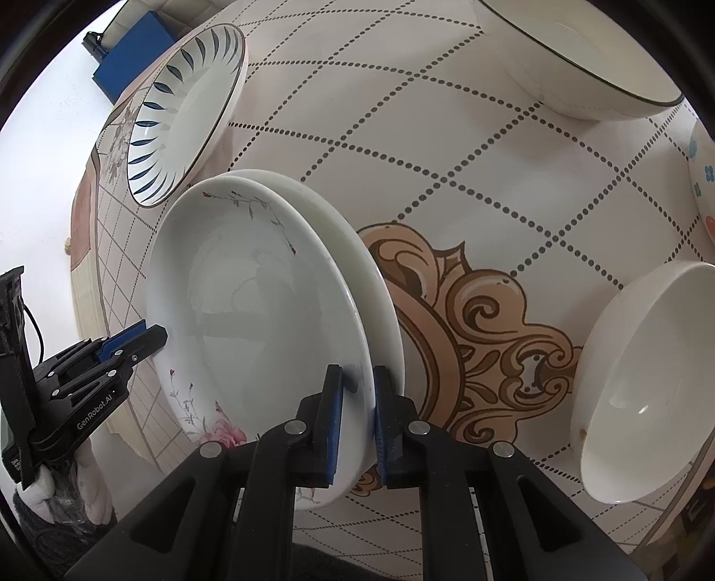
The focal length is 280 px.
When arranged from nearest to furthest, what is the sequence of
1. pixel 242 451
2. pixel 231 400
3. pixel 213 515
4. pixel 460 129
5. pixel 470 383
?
pixel 213 515, pixel 242 451, pixel 460 129, pixel 470 383, pixel 231 400

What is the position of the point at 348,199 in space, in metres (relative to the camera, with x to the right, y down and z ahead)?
(-0.004, -0.057, 0.143)

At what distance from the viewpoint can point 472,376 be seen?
5.34 inches

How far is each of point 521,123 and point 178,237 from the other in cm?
22.0

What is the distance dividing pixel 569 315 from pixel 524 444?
8.2cm

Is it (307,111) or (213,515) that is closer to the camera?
(213,515)

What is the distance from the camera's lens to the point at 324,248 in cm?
10.3

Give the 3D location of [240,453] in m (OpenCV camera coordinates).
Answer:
(-0.035, 0.046, 0.070)

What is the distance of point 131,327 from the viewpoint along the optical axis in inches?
7.11

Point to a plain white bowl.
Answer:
(648, 380)

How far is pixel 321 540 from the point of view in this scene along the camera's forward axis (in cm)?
22.1

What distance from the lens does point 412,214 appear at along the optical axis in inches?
5.21

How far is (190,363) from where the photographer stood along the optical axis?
19.2 centimetres

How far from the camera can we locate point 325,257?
0.102 metres

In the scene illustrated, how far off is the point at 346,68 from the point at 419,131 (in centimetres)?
6.9

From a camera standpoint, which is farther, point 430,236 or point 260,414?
point 260,414

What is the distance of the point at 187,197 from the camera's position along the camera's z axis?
0.136m

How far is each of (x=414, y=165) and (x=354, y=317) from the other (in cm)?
8.6
